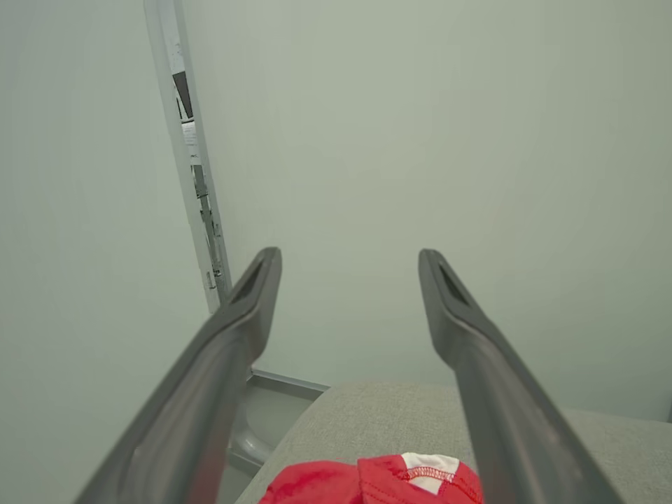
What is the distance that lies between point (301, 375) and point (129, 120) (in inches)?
28.57

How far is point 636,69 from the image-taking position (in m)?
0.458

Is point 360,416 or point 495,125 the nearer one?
point 360,416

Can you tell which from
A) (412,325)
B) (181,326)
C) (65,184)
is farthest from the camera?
(412,325)

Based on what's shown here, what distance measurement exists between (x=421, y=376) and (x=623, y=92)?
636 millimetres

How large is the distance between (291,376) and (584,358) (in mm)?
689

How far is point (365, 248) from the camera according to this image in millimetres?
733

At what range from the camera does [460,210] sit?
24.60 inches

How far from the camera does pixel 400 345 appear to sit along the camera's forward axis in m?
0.772

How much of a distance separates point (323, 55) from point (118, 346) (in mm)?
621

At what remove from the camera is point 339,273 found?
2.563 feet

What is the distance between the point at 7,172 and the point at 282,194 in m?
0.476

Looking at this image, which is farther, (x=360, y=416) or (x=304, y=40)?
(x=304, y=40)

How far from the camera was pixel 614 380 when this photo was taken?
1.969ft

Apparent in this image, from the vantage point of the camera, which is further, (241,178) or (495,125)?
(241,178)

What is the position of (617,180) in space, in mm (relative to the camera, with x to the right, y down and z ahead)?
(434, -110, 509)

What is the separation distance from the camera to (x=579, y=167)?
0.526m

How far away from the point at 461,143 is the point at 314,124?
0.293m

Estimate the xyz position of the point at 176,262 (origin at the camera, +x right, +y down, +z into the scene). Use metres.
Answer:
(-0.281, 0.018, 0.599)

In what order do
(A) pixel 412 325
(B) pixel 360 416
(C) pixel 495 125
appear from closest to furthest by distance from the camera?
(B) pixel 360 416
(C) pixel 495 125
(A) pixel 412 325

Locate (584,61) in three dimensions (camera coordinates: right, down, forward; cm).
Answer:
(36.7, -28.2, 48.0)

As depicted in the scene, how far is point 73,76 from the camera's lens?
45.3cm

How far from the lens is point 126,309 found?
20.83 inches
